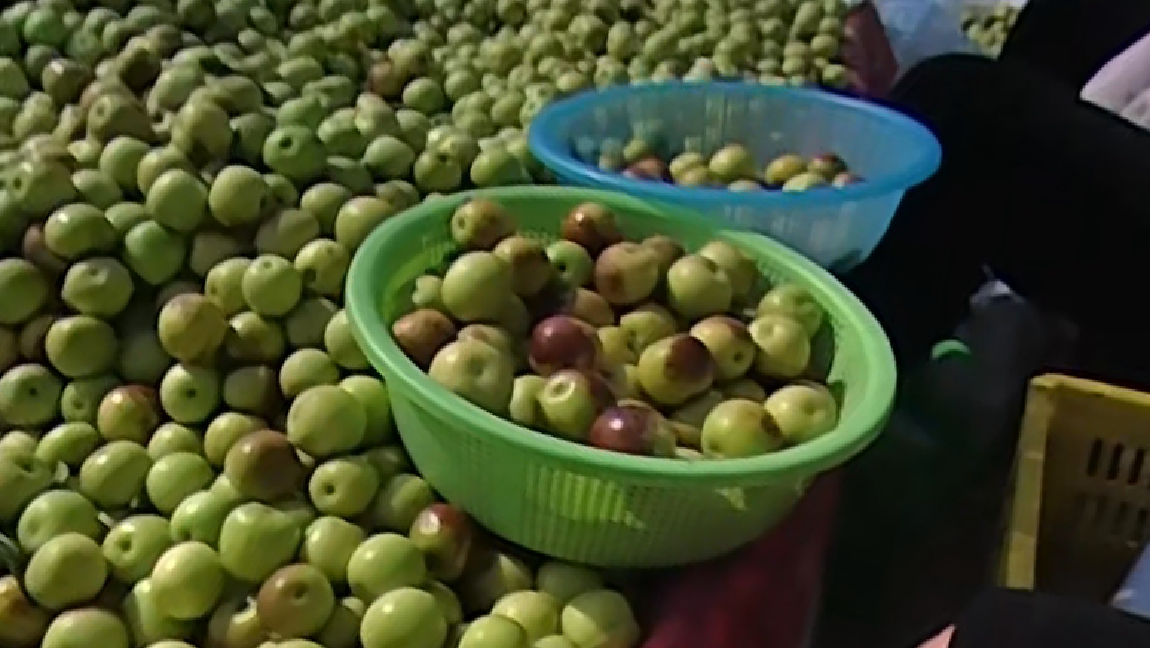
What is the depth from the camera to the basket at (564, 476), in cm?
57.3
